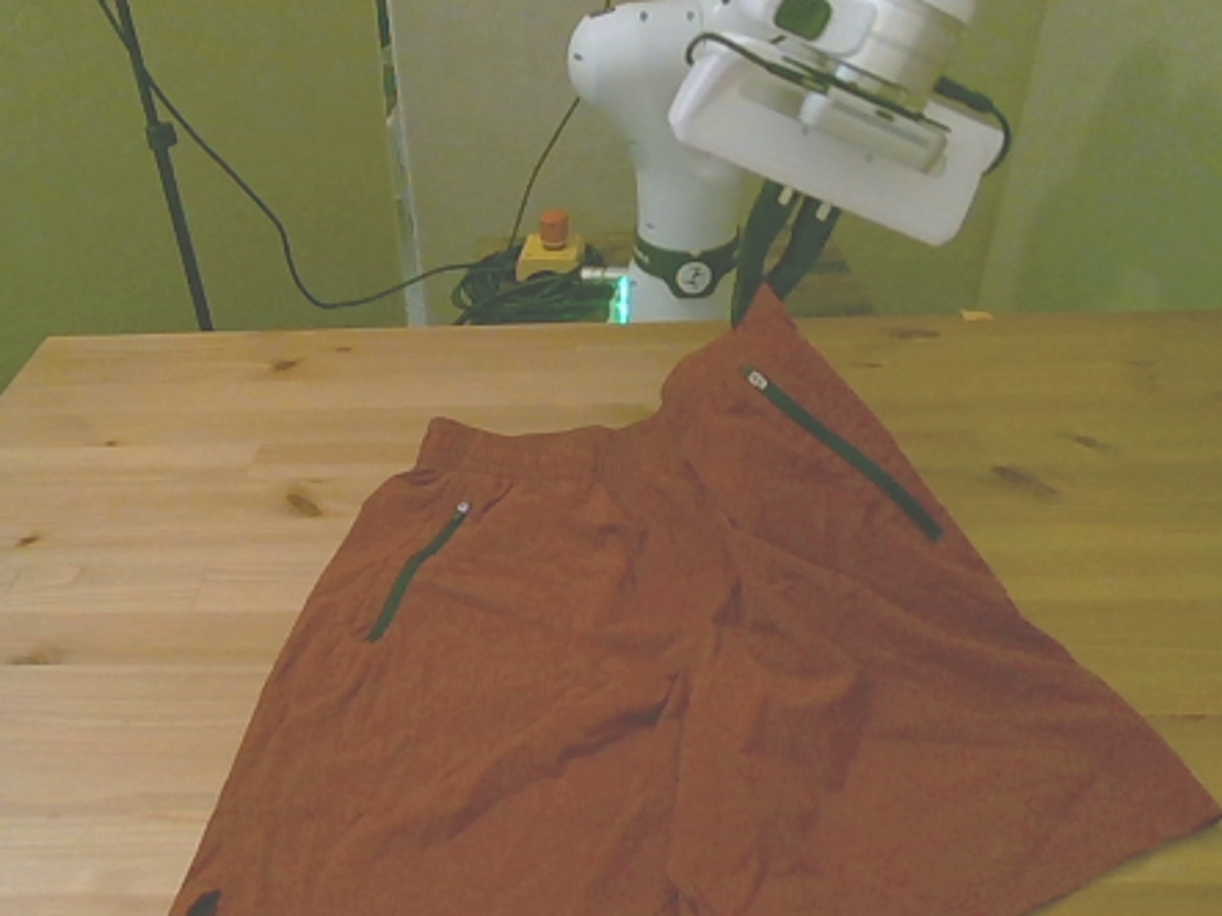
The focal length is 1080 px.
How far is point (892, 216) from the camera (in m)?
0.692
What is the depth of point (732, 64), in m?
0.645
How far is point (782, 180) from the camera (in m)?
0.682
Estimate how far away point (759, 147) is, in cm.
67.2
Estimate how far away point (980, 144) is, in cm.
67.4
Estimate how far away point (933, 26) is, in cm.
62.0
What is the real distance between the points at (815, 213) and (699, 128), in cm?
9.8
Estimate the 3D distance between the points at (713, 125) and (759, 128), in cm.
2.9
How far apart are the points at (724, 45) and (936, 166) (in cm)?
15.7
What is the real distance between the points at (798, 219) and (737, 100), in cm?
9.0
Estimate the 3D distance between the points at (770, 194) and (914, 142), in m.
0.093
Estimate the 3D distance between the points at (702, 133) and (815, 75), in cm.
7.4
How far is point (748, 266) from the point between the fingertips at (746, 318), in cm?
3.8
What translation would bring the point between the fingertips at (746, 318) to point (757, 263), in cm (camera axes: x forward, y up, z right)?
-2.8, 3.4, 0.2
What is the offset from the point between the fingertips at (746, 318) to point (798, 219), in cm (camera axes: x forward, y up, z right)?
-4.0, 6.1, 2.6
